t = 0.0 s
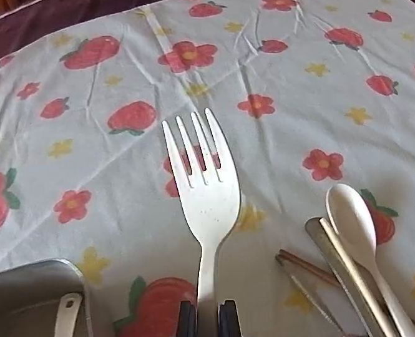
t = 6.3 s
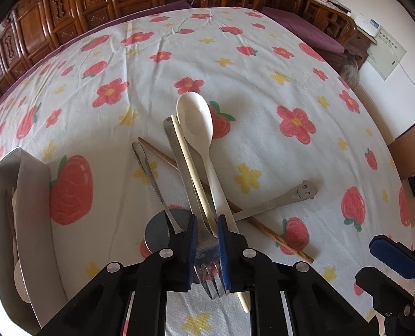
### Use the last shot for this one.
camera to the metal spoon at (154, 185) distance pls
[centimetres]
14.8 centimetres

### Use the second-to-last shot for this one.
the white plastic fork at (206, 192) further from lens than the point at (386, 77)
no

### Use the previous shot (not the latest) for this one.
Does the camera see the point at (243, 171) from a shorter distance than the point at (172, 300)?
no

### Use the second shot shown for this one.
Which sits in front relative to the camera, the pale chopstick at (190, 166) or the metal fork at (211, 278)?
the metal fork

